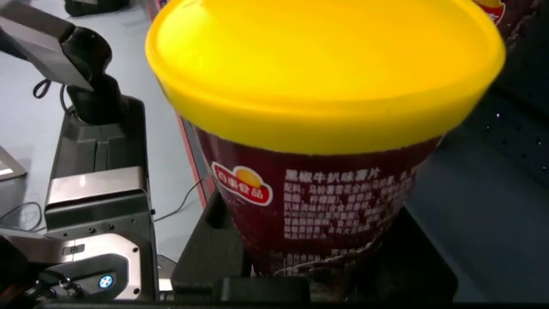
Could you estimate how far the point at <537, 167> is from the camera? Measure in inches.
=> About 11.5 in.
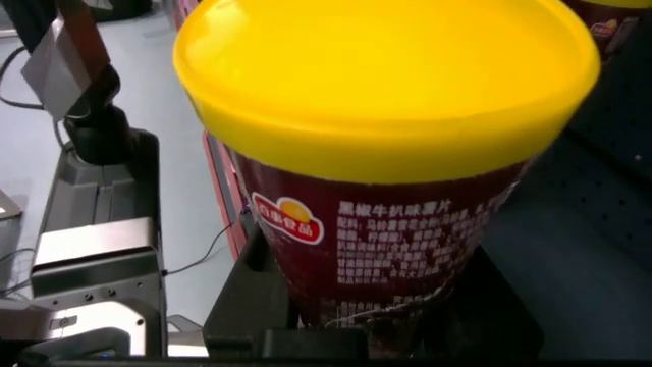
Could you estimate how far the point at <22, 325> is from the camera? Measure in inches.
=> About 13.0 in.
